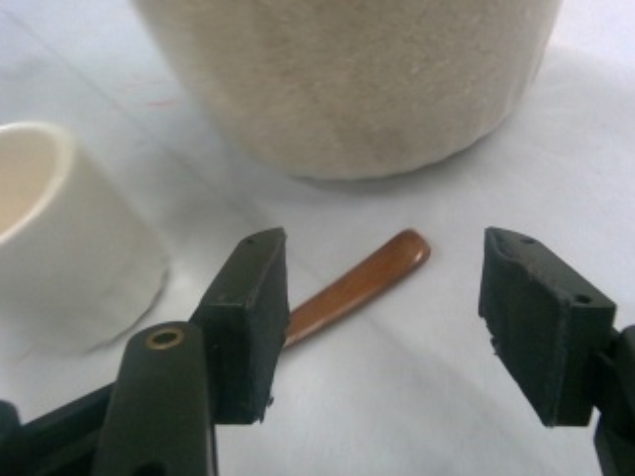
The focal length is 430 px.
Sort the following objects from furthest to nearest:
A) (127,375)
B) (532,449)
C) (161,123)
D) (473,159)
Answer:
(161,123), (473,159), (532,449), (127,375)

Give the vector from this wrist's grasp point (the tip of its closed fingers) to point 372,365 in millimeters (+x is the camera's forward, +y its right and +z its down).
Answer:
(39, 3, 39)

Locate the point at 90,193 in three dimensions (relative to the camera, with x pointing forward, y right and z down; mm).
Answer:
(146, -74, -15)

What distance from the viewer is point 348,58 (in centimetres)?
12.8

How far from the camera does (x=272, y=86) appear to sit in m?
0.141

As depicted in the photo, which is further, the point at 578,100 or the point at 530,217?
the point at 578,100

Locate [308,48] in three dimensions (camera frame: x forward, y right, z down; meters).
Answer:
(0.126, -0.002, -0.055)

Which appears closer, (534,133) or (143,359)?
(143,359)

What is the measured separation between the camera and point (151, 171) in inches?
9.41

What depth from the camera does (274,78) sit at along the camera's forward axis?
0.138 m

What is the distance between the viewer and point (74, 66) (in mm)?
323

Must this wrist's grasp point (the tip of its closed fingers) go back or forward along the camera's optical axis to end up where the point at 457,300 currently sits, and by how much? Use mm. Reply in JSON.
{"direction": "forward", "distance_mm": 45}

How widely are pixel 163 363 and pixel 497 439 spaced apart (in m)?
0.110

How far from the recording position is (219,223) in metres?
0.205

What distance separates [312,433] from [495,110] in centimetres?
13.6

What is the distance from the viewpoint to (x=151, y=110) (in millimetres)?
272

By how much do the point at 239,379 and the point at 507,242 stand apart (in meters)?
0.061

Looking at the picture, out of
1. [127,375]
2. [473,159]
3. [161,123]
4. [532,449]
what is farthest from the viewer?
[161,123]

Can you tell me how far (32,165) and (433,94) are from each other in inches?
5.85

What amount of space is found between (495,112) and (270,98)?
0.285 feet

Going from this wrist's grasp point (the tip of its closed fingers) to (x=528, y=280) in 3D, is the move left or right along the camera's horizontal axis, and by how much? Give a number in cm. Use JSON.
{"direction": "right", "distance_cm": 2.2}

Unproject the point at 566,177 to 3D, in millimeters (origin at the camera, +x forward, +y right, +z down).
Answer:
(175, 106, -26)

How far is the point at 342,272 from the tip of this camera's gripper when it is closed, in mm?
64

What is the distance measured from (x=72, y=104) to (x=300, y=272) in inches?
8.61

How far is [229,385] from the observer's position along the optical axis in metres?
0.075

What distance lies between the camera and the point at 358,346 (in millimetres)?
156
